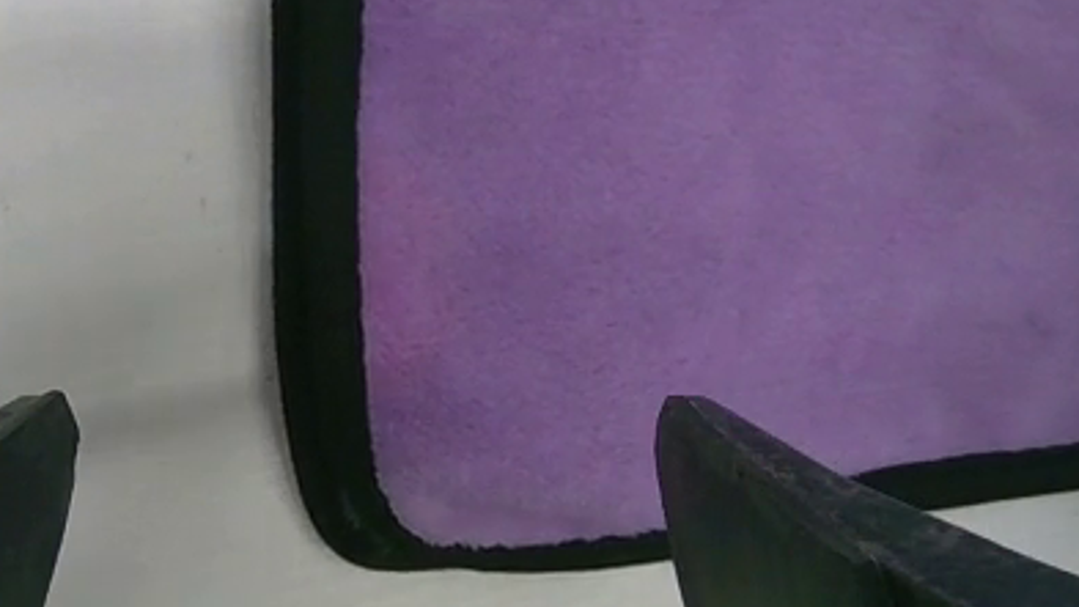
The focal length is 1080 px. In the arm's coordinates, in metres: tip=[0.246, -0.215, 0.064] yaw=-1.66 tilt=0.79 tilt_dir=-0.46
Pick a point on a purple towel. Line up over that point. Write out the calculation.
Purple towel: at (882, 163)
Spot straight below the gripper: (284, 353)
Offset right in the image ≈ 0.135 m
Offset up in the image ≈ 0.031 m
Image right, in the arm's axes = (cos(yaw), sin(yaw)) = (cos(-1.66), sin(-1.66)) = (-0.089, -0.996)
Image up, in the arm's axes = (-sin(yaw), cos(yaw)) = (0.996, -0.089)
Move = offset right × image right + offset up × image up = 0.135 × (-0.089, -0.996) + 0.031 × (0.996, -0.089) = (0.019, -0.137) m
Target = tip + move = (0.246, -0.215) + (0.019, -0.137) = (0.265, -0.352) m
Distance to move = √(0.019² + (-0.137)²) = 0.138 m
Lined up before the move (within 0.02 m)? 0.138 ≥ 0.02, so no
